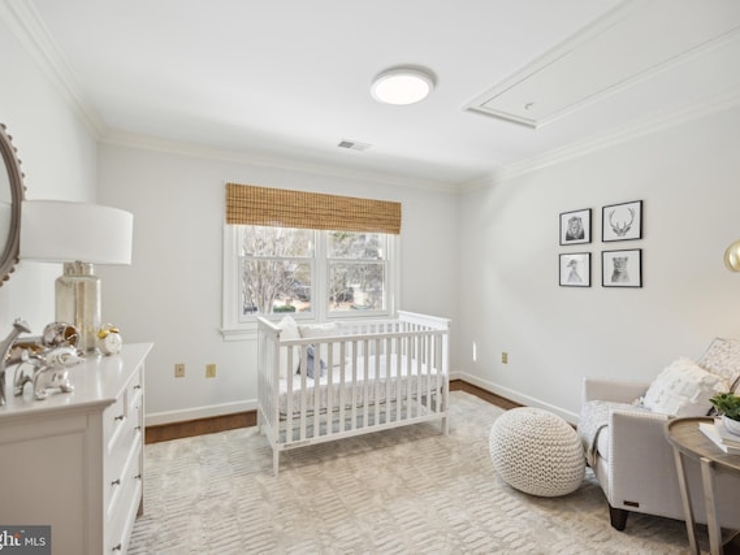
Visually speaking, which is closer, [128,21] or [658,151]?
[128,21]

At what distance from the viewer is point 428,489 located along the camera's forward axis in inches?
82.9

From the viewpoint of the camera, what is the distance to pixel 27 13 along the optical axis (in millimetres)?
1562

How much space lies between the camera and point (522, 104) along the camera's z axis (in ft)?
7.67

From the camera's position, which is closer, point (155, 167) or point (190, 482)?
point (190, 482)

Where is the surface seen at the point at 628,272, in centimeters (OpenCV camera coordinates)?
(191, -4, 262)

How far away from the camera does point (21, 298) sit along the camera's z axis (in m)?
1.66

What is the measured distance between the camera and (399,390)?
268cm

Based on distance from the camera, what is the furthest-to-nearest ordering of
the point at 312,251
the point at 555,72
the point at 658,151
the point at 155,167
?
1. the point at 312,251
2. the point at 155,167
3. the point at 658,151
4. the point at 555,72

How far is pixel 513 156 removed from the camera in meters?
3.31

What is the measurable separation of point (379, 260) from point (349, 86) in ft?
6.77

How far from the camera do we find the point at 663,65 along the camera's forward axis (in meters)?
1.87

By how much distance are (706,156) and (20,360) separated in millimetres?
3554

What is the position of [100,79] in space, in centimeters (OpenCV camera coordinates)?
(-153, -113, 210)

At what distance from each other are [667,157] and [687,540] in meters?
2.24

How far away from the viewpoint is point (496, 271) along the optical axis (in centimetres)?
380

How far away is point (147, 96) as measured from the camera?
2293 mm

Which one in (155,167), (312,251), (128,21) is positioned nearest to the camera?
(128,21)

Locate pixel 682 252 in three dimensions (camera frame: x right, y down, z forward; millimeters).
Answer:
(2057, -163, 2340)

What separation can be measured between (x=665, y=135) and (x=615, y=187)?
0.43 meters

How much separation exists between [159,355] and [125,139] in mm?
1724

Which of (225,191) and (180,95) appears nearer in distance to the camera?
(180,95)

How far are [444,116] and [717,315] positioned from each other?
6.97ft
